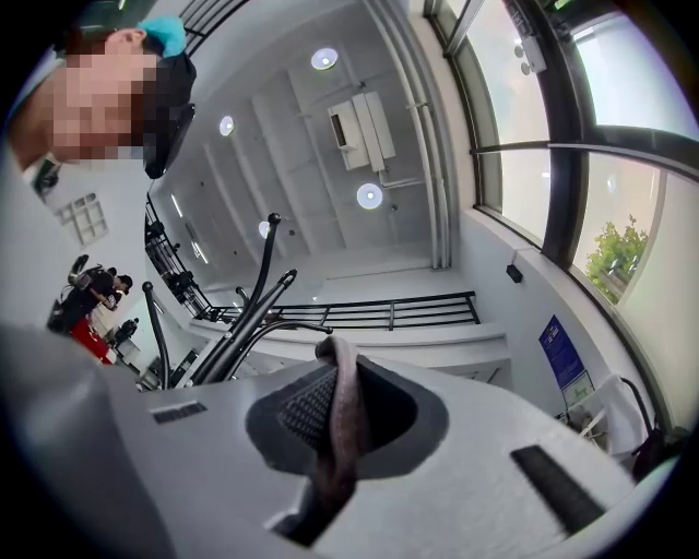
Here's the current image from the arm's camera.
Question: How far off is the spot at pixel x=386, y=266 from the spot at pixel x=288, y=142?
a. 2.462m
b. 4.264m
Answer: b

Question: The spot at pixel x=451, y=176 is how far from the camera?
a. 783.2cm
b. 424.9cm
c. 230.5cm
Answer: c

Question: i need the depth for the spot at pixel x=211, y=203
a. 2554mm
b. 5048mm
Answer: b

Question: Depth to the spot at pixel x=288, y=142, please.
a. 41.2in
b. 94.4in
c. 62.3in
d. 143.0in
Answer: d

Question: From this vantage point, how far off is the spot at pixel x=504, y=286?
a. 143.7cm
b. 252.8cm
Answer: a

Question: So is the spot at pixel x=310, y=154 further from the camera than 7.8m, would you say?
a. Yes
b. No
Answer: b

